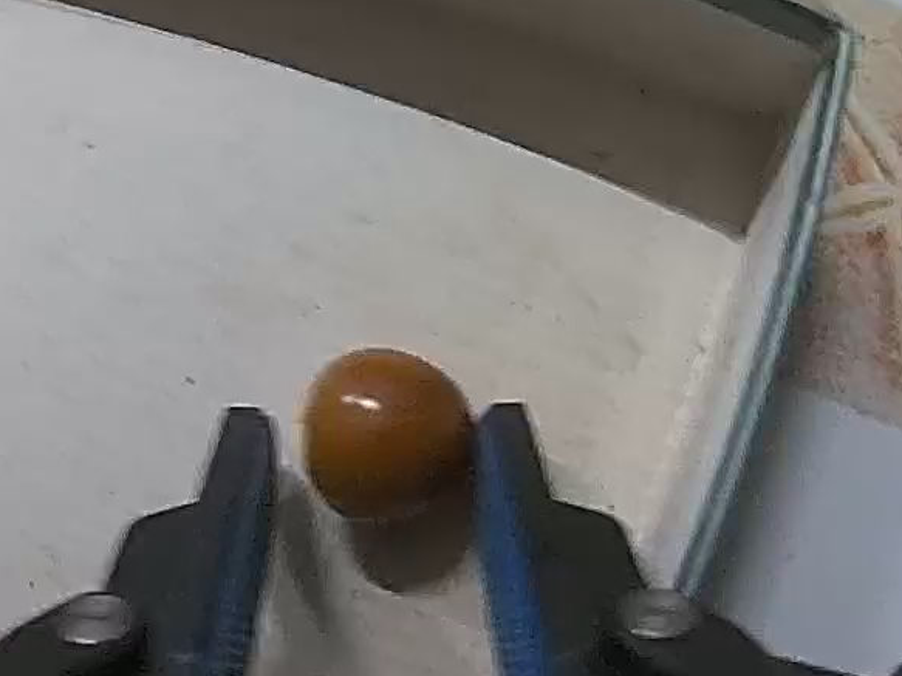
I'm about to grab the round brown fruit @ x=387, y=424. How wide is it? 20 mm
